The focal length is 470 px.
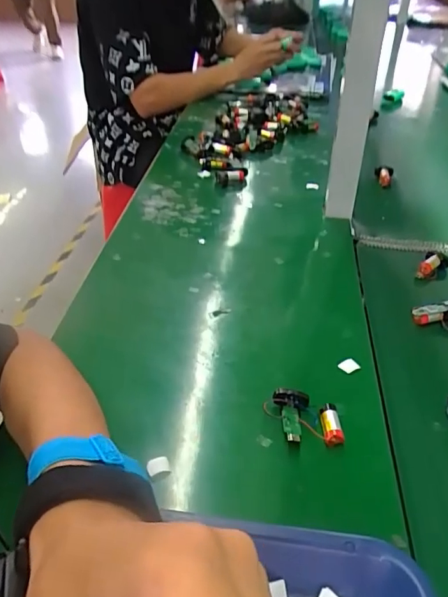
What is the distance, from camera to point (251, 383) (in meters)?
0.463

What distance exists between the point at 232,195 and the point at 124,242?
0.223m

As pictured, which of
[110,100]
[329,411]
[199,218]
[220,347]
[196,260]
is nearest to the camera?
[329,411]

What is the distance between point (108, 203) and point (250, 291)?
0.970m

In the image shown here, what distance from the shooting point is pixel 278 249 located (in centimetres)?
66.3

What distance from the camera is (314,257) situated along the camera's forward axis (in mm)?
663

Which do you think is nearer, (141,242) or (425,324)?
(425,324)

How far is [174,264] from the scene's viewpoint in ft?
2.036

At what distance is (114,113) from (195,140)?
0.433 m

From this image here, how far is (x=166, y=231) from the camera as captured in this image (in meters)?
0.683

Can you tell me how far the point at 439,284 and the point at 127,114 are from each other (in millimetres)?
887

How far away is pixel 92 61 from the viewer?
1123mm

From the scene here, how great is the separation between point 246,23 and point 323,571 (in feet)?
6.902

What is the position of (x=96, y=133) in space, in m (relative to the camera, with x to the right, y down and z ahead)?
(-0.354, -0.457, 1.315)

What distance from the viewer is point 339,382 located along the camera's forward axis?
0.477 metres

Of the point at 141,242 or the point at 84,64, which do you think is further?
the point at 84,64

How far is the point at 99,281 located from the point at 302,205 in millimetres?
366

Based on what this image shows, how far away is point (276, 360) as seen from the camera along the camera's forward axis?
497 mm

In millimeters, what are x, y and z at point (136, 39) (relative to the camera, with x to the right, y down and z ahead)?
(-186, -551, 1007)

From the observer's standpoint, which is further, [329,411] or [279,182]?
[279,182]

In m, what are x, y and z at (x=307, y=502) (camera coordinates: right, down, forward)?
(0.066, 0.161, 0.374)

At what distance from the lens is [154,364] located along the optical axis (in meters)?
0.475

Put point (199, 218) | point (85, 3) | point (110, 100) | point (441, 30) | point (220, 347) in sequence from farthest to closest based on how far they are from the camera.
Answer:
point (441, 30) → point (110, 100) → point (85, 3) → point (199, 218) → point (220, 347)
